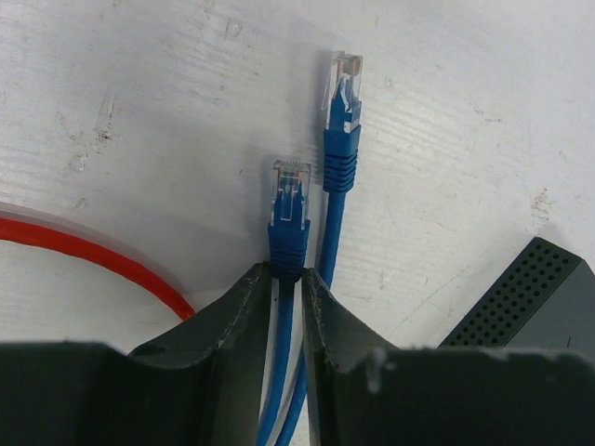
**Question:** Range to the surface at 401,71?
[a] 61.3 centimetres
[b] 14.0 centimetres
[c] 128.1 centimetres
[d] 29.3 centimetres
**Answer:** b

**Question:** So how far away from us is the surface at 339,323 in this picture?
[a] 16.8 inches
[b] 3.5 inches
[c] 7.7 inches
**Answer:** b

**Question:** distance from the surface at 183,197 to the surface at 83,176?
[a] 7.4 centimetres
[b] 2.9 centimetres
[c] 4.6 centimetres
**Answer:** b

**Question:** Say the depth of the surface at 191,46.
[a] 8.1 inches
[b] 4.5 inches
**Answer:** b

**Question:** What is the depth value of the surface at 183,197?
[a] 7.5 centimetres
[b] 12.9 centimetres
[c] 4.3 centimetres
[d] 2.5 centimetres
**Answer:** b

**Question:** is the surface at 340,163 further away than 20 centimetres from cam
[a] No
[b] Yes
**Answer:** a

